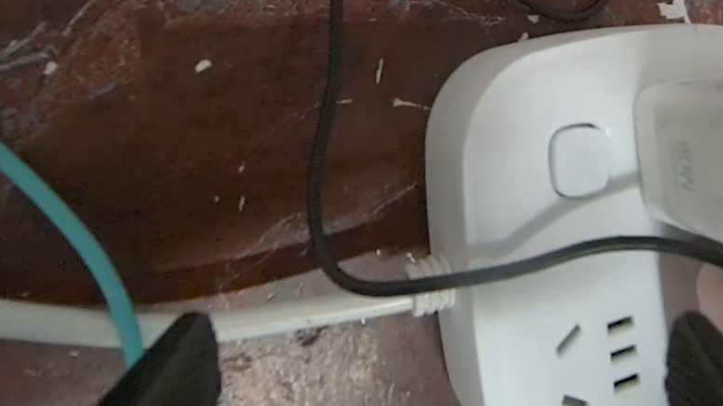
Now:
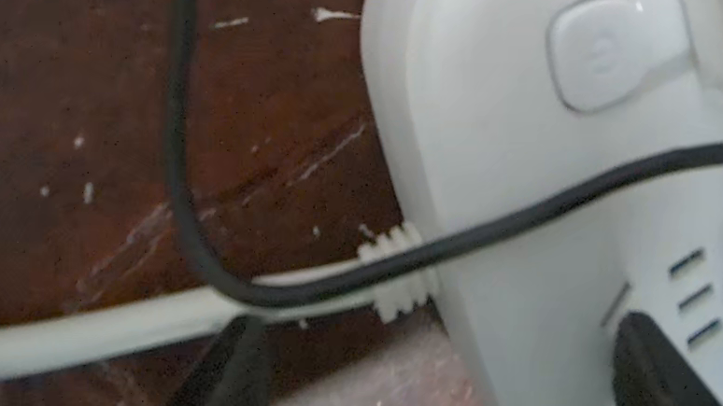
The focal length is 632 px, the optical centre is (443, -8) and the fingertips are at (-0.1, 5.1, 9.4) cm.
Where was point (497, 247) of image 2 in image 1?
[497, 283]
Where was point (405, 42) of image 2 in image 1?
[464, 139]
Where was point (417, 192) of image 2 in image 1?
[452, 236]
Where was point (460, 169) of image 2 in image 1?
[486, 226]
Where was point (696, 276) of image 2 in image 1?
[625, 336]
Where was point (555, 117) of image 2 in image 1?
[549, 199]
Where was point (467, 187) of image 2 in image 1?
[489, 239]
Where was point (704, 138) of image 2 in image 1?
[640, 231]
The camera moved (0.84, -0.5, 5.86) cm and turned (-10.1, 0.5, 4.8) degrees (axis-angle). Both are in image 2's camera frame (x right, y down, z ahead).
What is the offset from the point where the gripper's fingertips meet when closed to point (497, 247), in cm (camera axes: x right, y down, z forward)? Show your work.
Same point in image 1: (497, 283)
Lens distortion: small, but non-square pixels can throw off triangulation
Estimated depth ~ 8.9 cm
Right of the camera ~ 0.8 cm
Down from the camera ~ 3.4 cm
From the fingertips = (right, down, depth) - fingertips = (0.8, 3.4, 8.9) - (-0.1, 5.1, 9.4) = (0.9, -1.7, -0.5) cm
Between the fingers? maybe
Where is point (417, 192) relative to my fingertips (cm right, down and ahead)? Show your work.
Same point in image 1: (452, 236)
Lens distortion: small, but non-square pixels can throw off triangulation
Estimated depth ~ 9.0 cm
Right of the camera ~ -0.4 cm
Down from the camera ~ 2.7 cm
From the fingertips = (right, down, depth) - fingertips = (-0.4, 2.7, 9.0) - (-0.1, 5.1, 9.4) = (-0.3, -2.4, -0.4) cm
Between the fingers? no
